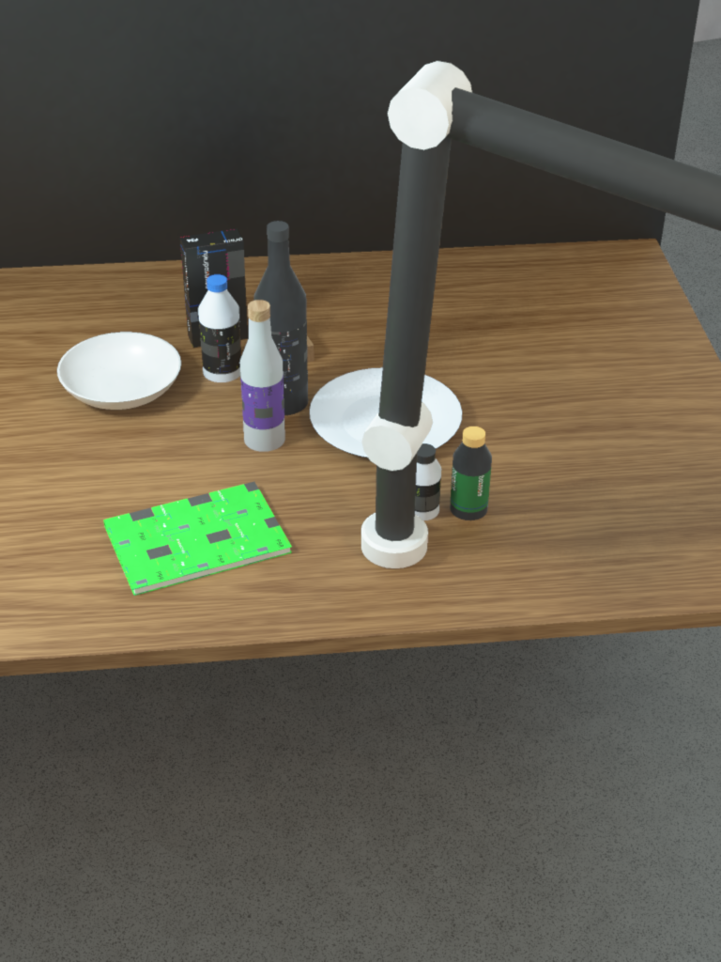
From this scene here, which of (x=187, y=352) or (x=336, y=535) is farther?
(x=187, y=352)

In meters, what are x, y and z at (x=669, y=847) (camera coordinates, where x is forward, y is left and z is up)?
(2.442, -0.530, -0.628)

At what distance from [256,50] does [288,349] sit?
0.54 metres

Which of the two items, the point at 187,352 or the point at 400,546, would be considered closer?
the point at 400,546

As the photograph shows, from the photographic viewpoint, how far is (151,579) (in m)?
1.85

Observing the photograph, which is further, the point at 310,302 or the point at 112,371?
the point at 310,302

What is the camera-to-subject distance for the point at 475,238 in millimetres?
2534

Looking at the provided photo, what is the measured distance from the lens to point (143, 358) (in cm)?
223.6

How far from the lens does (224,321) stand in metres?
2.15

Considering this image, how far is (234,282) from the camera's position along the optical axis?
7.335 ft

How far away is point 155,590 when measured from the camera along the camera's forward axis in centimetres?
185.3

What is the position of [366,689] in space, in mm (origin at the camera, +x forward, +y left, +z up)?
(2719, -12, -397)

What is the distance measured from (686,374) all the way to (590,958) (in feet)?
3.09

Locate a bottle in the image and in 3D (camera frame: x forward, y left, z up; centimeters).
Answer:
[427,483], at (192.3, -9.1, -0.3)

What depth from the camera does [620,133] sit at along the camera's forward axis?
2.43 m

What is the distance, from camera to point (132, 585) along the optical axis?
1843 mm

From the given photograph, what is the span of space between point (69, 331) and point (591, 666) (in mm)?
1190

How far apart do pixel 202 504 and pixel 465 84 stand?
2.382 feet
